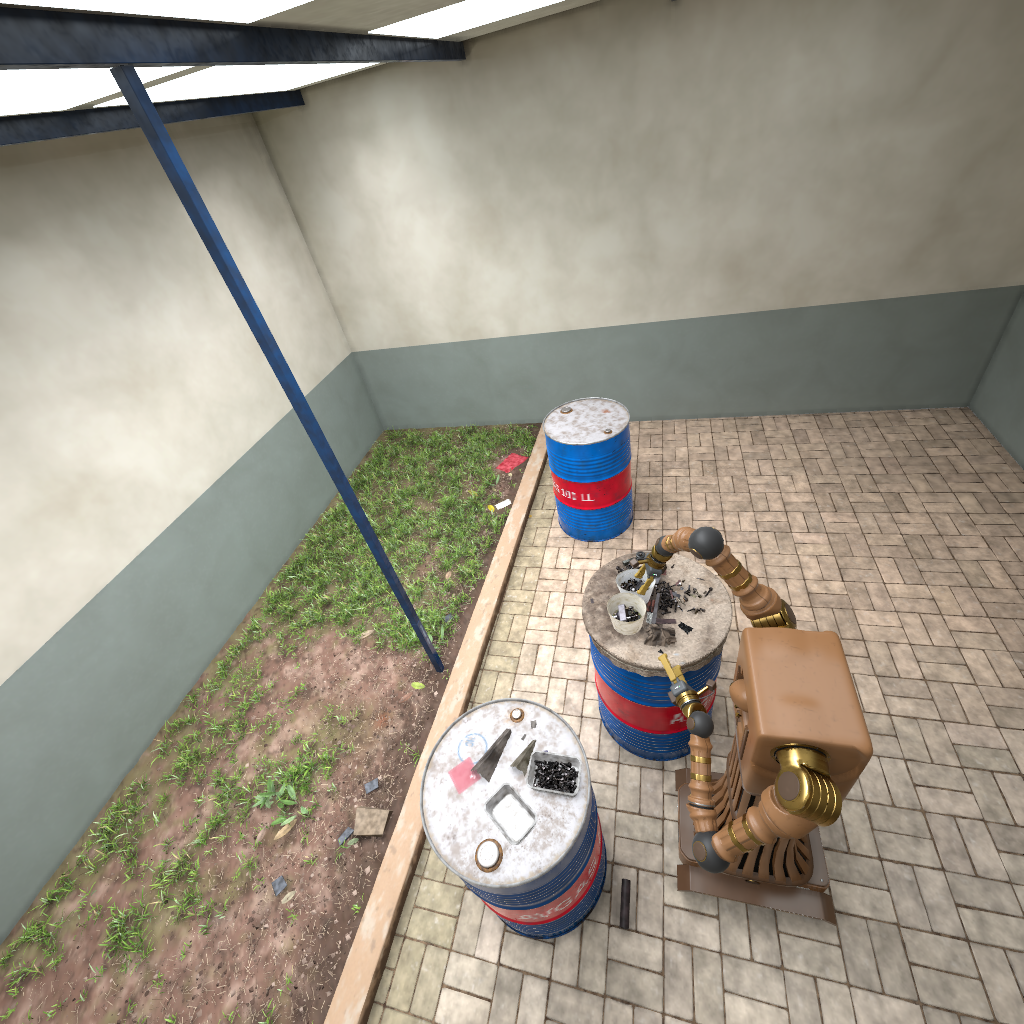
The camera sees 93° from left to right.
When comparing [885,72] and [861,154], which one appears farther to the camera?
[861,154]

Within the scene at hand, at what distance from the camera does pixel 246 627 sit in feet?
11.584

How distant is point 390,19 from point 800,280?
3.123 meters

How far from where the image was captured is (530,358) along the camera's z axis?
448.4 centimetres

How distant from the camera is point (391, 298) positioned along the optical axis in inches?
173.05

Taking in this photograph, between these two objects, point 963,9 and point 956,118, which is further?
point 956,118

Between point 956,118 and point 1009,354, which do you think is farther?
point 1009,354

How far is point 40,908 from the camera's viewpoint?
2381 mm

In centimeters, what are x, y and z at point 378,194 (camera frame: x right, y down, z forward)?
(-106.4, -253.0, 383.6)

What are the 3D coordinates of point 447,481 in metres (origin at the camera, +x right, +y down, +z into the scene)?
(-0.597, -0.282, 4.458)

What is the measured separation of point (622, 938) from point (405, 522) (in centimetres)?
299.8

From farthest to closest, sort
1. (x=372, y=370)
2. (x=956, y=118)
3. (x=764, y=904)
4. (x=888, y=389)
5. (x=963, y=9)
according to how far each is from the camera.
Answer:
(x=372, y=370)
(x=888, y=389)
(x=956, y=118)
(x=963, y=9)
(x=764, y=904)

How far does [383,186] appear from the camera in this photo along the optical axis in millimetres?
3789

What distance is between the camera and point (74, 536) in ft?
8.434

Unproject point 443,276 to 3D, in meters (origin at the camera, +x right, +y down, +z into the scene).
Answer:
(-0.592, -2.034, 4.157)

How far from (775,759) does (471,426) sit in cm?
435.2

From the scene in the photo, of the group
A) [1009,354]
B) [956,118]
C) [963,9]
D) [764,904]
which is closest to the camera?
[764,904]

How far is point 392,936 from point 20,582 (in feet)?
7.916

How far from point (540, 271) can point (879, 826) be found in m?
4.043

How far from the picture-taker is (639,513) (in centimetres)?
371.2

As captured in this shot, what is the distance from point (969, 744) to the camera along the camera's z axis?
2.188 m

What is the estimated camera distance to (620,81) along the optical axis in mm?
3077

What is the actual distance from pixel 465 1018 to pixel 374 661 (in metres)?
1.751
